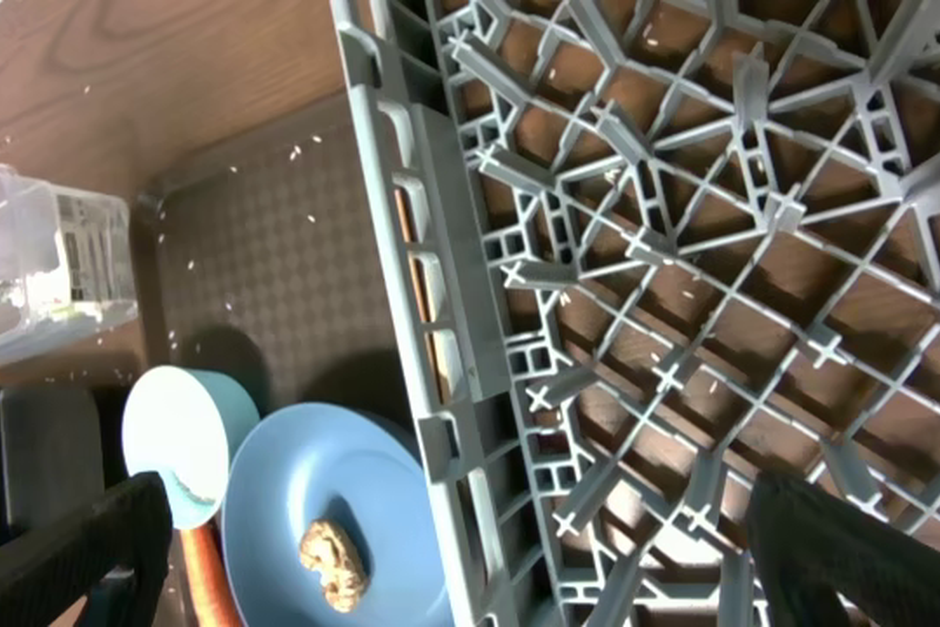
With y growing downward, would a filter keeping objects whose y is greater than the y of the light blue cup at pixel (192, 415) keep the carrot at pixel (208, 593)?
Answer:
Yes
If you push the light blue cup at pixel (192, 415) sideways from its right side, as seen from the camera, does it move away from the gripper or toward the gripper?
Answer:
Away from the gripper
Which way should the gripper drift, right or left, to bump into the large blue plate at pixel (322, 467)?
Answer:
Left
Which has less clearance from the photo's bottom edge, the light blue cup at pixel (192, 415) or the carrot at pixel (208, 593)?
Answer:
The carrot
